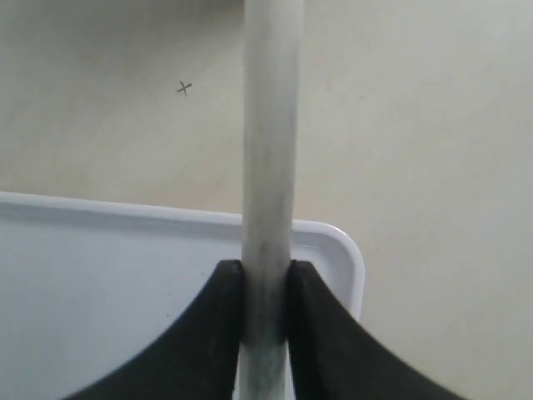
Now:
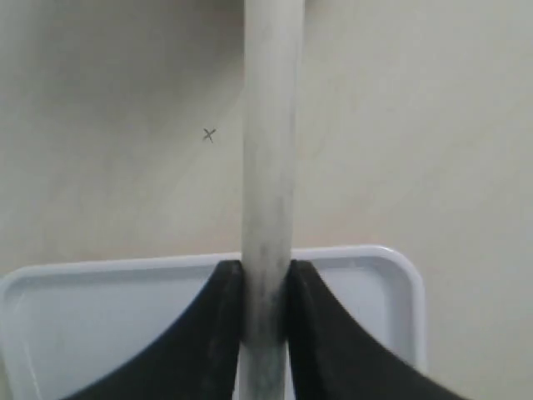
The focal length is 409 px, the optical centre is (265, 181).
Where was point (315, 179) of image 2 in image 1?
hidden
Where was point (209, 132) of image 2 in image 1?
[184, 85]
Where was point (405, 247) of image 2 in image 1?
[351, 229]
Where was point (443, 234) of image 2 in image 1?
[387, 221]
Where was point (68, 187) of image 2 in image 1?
[28, 114]
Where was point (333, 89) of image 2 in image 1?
[307, 67]
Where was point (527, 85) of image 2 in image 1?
[474, 96]
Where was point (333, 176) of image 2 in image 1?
[295, 149]
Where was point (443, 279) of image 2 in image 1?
[382, 265]
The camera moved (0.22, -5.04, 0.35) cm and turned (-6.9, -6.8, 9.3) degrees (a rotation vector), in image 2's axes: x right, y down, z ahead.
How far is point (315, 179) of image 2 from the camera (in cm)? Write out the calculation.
In image 1: hidden, so can't triangulate
Depth: about 23.5 cm
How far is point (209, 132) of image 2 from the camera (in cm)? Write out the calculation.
In image 1: (184, 85)
Lens distortion: small
Corrected for the turn = (184, 85) rotated by (6.9, 6.8, -9.3) degrees = (213, 45)
Disparity in y = 45 - 132 = -87 px
Pixels from centre = 45 - 181 = -136 px
Depth = (focal length * move down - pixels from centre * move ahead) / disparity = (409 * (-5.04) - (-136) * 0.35) / (-87) = (-2061.36 - (-47.6)) / (-87) = -2013.76 / (-87) = 23.1 cm
